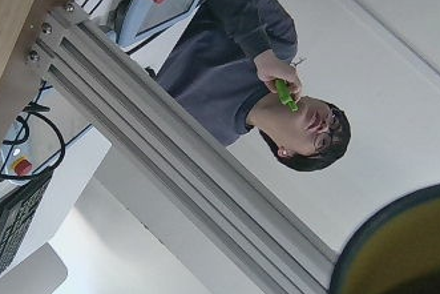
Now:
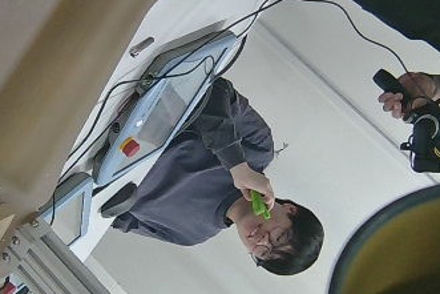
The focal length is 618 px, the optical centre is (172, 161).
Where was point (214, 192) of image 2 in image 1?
[235, 91]
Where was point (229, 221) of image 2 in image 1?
[249, 126]
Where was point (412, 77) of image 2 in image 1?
out of view
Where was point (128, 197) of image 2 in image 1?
hidden
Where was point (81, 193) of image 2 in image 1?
hidden
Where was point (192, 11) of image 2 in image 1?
out of view
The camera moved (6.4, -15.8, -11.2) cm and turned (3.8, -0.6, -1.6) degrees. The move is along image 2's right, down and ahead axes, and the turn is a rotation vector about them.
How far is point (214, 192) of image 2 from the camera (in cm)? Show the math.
Same point in image 1: (235, 91)
Lens distortion: small
Corrected for the turn = (235, 91) rotated by (-3.8, 0.6, 1.6) degrees = (243, 134)
Parallax in y = 134 - 192 = -58 px
Pixels from centre = 134 - 161 = -27 px
Depth = (focal length * move down - pixels from centre * move ahead) / parallax = (618 * (-15.8) - (-27) * (-11.2)) / (-58) = (-9764.4 - 302.4) / (-58) = -10066.8 / (-58) = 173.6 cm
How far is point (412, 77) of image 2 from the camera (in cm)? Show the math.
Same point in image 1: out of view, so can't triangulate
Depth ~ 123.2 cm
